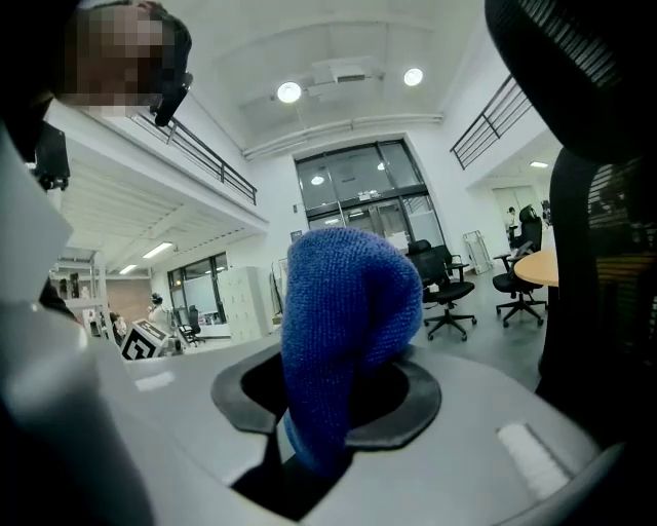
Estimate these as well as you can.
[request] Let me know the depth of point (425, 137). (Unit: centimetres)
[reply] 356.6 centimetres
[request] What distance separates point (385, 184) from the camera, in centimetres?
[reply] 398.9 centimetres
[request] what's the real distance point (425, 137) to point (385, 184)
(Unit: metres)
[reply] 2.149 metres
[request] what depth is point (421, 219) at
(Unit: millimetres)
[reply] 3824 millimetres
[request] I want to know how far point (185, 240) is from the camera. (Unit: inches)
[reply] 126.4 inches
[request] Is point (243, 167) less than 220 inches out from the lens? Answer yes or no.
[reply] yes
